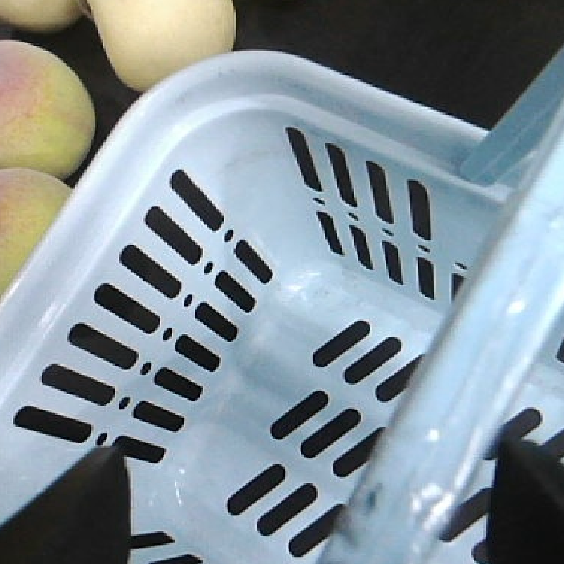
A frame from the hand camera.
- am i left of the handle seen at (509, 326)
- Yes.
